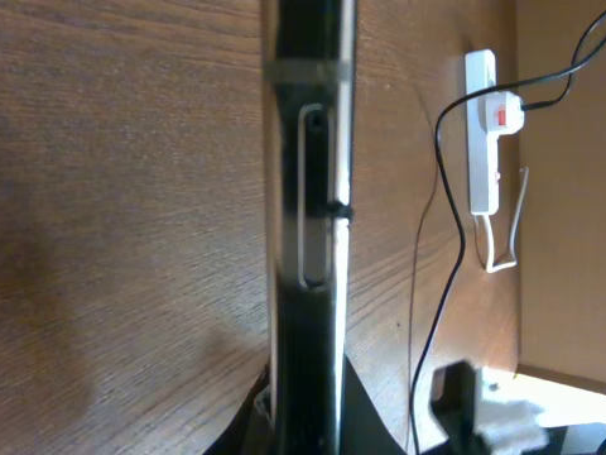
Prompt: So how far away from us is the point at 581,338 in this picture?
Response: 79.3 centimetres

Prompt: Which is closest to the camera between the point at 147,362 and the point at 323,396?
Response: the point at 323,396

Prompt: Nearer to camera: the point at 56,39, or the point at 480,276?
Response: the point at 56,39

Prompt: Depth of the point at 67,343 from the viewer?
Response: 13.6 centimetres

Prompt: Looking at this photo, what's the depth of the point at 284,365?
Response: 6.0 centimetres

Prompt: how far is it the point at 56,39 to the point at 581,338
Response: 95.9 centimetres

